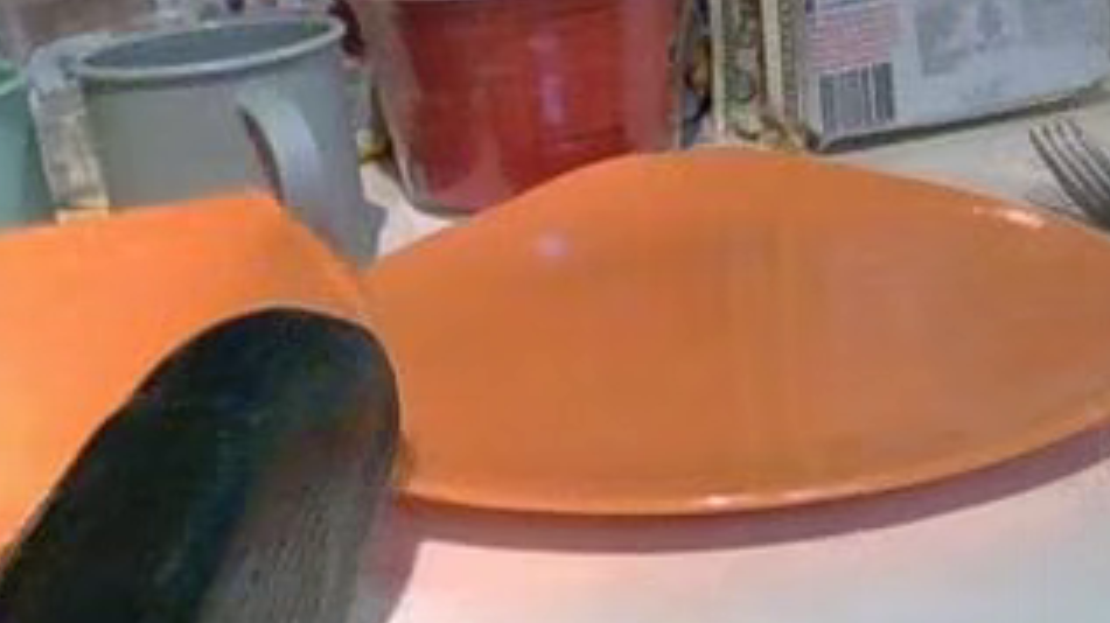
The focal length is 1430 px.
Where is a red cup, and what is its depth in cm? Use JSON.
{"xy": [516, 78], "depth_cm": 46.3}
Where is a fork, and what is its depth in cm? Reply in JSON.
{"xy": [1101, 190], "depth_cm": 43.8}
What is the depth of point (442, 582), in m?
0.269
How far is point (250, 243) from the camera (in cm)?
31.2
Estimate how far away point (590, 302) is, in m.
0.395
